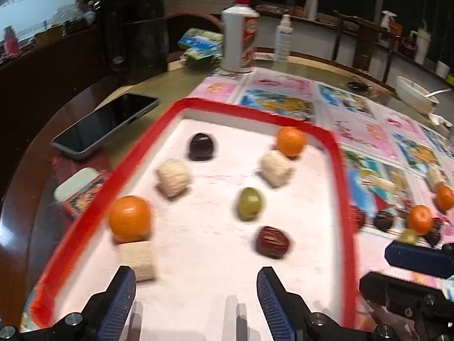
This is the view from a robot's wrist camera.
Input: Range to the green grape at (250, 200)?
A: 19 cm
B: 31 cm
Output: A: 19 cm
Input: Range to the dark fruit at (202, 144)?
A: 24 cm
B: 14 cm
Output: A: 24 cm
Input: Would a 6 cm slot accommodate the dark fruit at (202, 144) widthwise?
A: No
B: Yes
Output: B: Yes
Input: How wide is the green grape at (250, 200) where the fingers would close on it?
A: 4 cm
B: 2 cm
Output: B: 2 cm
